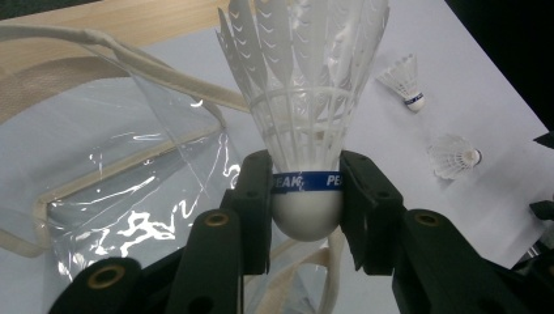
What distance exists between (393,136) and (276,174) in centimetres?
36.6

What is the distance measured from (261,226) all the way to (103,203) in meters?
0.28

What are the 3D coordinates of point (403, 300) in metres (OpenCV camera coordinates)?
(0.031, 0.036, 0.070)

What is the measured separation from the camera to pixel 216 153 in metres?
0.34

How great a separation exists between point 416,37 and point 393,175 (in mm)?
268

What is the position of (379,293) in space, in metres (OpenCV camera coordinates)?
(0.122, 0.163, 0.338)

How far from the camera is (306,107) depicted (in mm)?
87

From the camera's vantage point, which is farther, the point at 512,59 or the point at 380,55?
the point at 512,59

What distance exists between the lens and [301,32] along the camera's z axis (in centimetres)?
8.0

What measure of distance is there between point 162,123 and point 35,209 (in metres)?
0.15

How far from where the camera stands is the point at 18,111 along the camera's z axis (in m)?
0.21

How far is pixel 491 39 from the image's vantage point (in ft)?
1.79

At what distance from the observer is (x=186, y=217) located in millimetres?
312

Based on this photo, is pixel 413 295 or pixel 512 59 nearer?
pixel 413 295

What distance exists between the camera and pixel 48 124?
0.30 metres

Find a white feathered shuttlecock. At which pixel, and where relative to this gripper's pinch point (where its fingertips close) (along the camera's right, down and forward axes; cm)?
(305,123), offset (-0.1, -1.8, -2.5)

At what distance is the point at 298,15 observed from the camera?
0.08 metres
